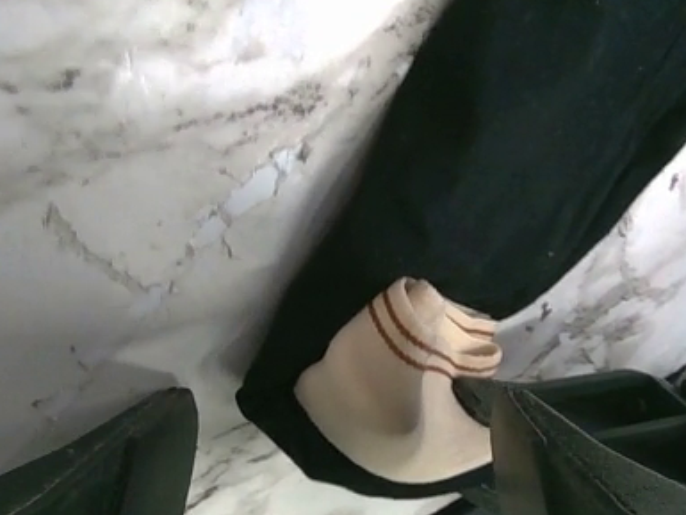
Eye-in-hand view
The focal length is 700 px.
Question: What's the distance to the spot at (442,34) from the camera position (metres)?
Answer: 0.145 m.

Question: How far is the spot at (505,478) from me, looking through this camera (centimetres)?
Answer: 12.8 cm.

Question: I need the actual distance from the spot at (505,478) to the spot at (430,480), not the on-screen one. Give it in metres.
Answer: 0.030 m.

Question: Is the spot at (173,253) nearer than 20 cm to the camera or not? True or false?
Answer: True.

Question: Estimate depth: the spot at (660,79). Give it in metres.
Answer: 0.183 m.

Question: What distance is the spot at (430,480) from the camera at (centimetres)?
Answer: 15.5 cm.

